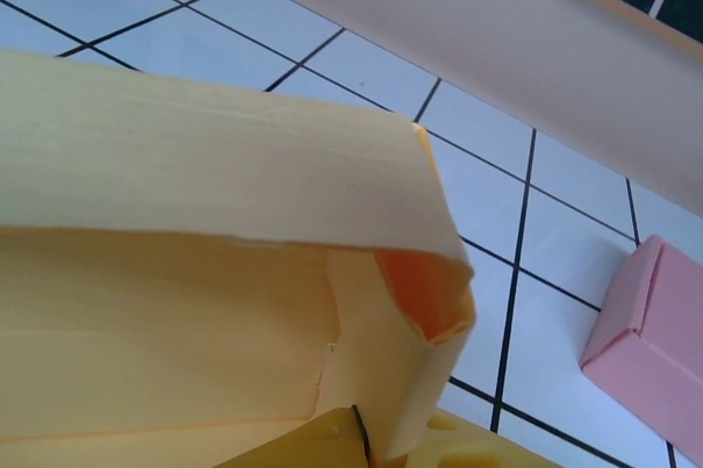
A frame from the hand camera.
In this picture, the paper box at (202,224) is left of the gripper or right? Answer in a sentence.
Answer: With respect to the fingers, the paper box at (202,224) is located on the left.
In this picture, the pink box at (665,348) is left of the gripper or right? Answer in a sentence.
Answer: With respect to the fingers, the pink box at (665,348) is located on the right.
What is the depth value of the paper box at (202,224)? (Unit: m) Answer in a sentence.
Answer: The distance between the lens and the paper box at (202,224) is 0.050 metres.
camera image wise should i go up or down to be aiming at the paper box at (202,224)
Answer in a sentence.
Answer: For pointing at the paper box at (202,224), the required shift in the wrist image is up.
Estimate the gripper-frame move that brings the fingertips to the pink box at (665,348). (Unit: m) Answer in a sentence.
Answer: The hand-frame displacement from the fingertips to the pink box at (665,348) is 0.140 metres to the right, 0.064 metres down and 0.112 metres forward.
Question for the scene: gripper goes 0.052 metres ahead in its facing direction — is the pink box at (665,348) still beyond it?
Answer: yes
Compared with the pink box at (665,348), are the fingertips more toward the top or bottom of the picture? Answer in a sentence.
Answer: The fingertips are closer to the bottom edge than the pink box at (665,348).
